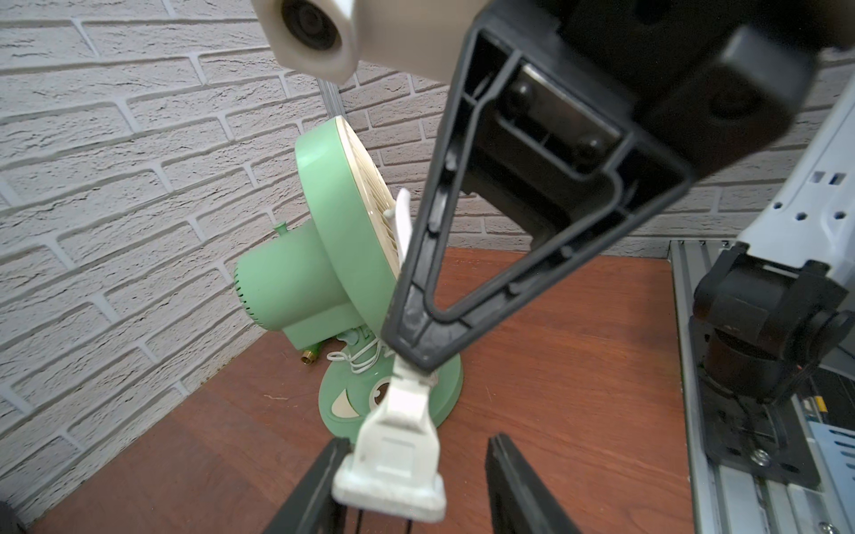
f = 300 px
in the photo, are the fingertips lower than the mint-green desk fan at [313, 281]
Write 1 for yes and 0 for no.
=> 1.
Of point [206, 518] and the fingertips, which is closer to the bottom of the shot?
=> Point [206, 518].
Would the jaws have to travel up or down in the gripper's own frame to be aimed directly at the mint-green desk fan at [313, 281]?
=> Down.
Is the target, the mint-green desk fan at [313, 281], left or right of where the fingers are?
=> Left.
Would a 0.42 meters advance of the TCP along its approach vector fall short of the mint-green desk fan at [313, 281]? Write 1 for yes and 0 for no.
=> 0
